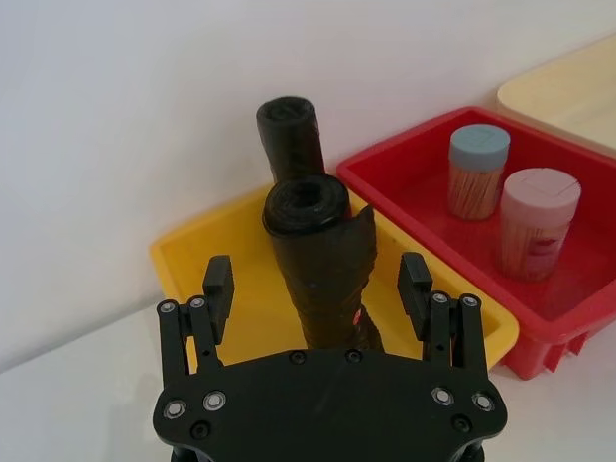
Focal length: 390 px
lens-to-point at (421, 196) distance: 0.446 metres
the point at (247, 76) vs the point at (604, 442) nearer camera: The point at (604, 442)
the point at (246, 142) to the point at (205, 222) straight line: 0.085 metres
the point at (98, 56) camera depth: 0.277 metres
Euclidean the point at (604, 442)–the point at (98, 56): 0.427 metres
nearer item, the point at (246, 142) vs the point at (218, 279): The point at (218, 279)
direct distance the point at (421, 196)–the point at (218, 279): 0.334 metres
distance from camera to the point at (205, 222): 0.368 metres
